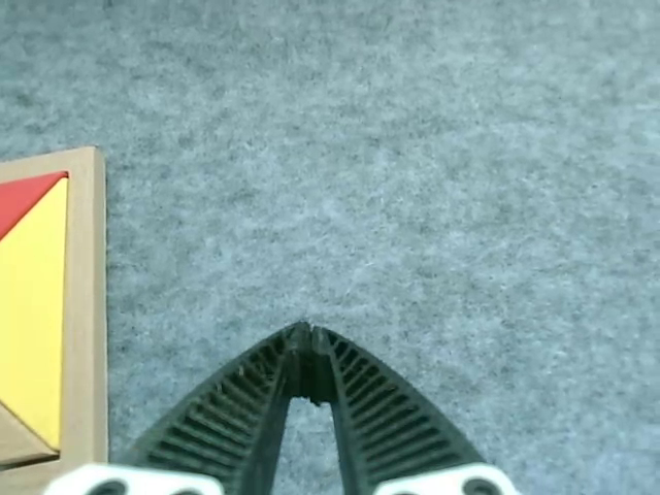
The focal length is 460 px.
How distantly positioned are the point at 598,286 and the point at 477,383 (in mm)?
53

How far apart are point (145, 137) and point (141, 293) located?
0.066m

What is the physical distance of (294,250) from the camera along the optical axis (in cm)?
16.6

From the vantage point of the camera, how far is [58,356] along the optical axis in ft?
0.489

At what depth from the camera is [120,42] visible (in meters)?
0.207

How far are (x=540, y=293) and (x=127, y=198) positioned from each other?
15.4cm

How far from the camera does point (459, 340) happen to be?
0.500 ft

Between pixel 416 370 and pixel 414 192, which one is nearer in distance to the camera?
pixel 416 370

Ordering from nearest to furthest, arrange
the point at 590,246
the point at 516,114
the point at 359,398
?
1. the point at 359,398
2. the point at 590,246
3. the point at 516,114

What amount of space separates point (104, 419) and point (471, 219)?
139 millimetres

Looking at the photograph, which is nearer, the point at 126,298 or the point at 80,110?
the point at 126,298

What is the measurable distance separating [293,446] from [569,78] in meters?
0.173

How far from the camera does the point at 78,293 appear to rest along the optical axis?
0.157m

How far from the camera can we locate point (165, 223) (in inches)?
6.83

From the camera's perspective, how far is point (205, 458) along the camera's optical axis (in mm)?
83

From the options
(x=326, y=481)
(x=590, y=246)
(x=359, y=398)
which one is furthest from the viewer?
(x=590, y=246)

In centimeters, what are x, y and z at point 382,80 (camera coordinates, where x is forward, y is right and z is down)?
(19.2, 1.6, -6.9)

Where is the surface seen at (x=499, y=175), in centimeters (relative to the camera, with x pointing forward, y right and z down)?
(17.3, 5.8, -2.7)

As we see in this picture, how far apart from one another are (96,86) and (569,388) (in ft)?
0.707

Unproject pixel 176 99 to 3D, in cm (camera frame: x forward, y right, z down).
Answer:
(19.4, -6.9, -6.2)

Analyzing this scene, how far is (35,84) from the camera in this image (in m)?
0.201

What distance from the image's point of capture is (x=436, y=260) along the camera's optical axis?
162 millimetres

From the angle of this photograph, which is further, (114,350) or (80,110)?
(80,110)
